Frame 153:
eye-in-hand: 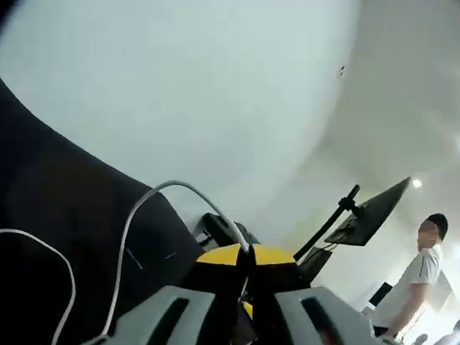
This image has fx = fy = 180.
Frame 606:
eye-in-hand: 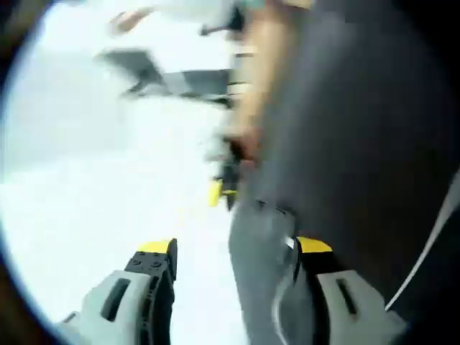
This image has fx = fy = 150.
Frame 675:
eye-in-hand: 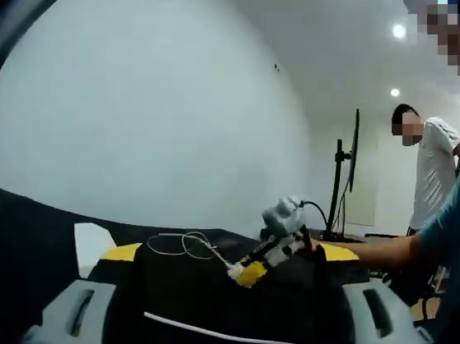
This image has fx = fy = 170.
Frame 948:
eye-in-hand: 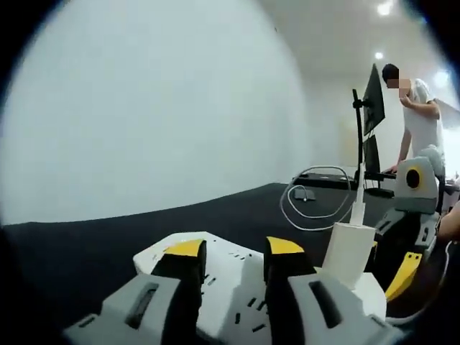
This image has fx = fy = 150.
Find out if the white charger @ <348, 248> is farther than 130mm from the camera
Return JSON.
{"value": false}
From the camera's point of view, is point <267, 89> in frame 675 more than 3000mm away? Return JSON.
{"value": false}
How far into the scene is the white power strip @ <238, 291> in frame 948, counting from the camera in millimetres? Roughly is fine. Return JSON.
{"value_mm": 80}
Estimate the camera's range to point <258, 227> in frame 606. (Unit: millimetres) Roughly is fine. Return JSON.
{"value_mm": 375}
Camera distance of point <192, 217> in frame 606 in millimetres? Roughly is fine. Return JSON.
{"value_mm": 643}
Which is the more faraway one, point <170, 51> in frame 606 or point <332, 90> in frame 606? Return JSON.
{"value": "point <170, 51> in frame 606"}
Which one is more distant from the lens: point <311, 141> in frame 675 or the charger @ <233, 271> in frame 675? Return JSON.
{"value": "point <311, 141> in frame 675"}
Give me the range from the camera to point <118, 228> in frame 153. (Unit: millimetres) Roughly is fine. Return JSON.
{"value_mm": 297}
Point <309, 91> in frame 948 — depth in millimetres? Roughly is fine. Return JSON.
{"value_mm": 2107}
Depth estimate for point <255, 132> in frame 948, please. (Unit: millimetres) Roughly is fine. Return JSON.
{"value_mm": 684}
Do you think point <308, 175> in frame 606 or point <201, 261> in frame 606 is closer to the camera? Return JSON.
{"value": "point <308, 175> in frame 606"}
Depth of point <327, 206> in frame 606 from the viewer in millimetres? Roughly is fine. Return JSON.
{"value_mm": 171}
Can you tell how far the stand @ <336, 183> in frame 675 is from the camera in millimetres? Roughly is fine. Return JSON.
{"value_mm": 985}
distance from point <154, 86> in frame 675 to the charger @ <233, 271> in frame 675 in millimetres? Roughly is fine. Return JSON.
{"value_mm": 734}
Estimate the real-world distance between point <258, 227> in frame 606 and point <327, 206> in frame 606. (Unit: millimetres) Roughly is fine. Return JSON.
{"value_mm": 234}
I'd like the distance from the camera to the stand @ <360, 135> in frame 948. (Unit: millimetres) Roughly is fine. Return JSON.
{"value_mm": 784}
